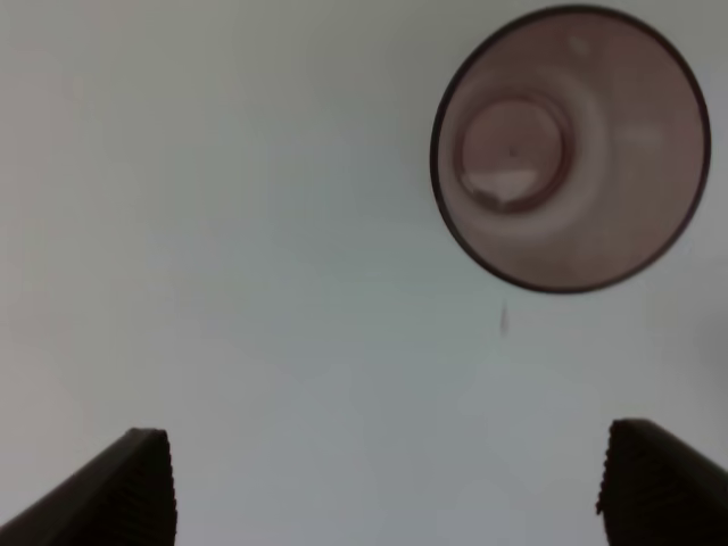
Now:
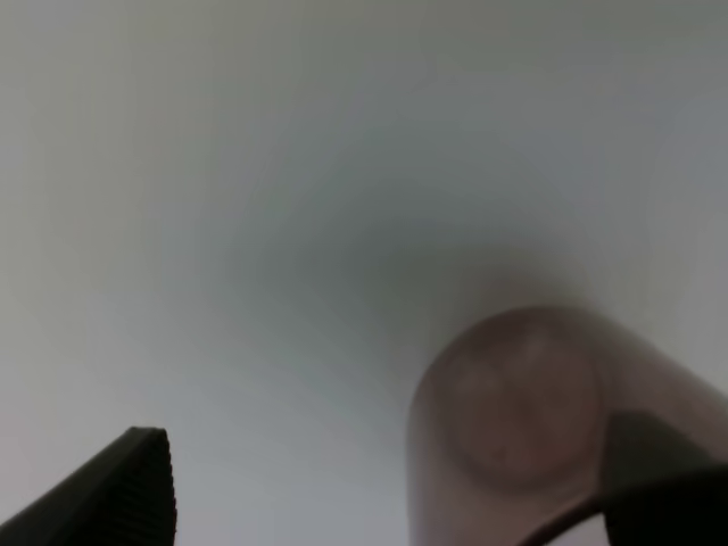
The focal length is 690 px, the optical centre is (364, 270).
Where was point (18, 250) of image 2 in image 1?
[182, 57]
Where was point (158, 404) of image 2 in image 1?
[271, 158]
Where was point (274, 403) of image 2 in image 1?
[345, 155]
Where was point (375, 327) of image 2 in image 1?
[410, 99]
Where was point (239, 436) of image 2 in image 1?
[323, 179]
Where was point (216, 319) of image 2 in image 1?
[307, 98]
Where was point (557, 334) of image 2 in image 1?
[531, 98]
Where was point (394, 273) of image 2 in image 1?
[421, 61]
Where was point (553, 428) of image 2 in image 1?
[530, 163]
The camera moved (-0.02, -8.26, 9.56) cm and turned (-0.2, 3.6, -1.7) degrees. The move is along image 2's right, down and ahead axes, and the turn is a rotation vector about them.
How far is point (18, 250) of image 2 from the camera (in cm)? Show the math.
Match in image 1: (182, 57)
Lens distortion: small
Without the rotation = (182, 57) rotated by (0.2, -3.6, 1.7) degrees = (141, 44)
Disparity in y = 44 - 250 = -206 px
Pixels from centre = 44 - 270 = -226 px
Depth = (focal length * move down - pixels from centre * move ahead) / disparity = (690 * (-8.26) - (-226) * 9.56) / (-206) = (-5699.4 - (-2160.56)) / (-206) = -3538.84 / (-206) = 17.2 cm
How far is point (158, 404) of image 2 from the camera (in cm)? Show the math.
Match in image 1: (271, 158)
Lens distortion: small
Without the rotation = (271, 158) rotated by (0.2, -3.6, 1.7) degrees = (230, 151)
Disparity in y = 151 - 404 = -253 px
Pixels from centre = 151 - 270 = -119 px
Depth = (focal length * move down - pixels from centre * move ahead) / disparity = (690 * (-8.26) - (-119) * 9.56) / (-253) = (-5699.4 - (-1137.64)) / (-253) = -4561.76 / (-253) = 18.0 cm
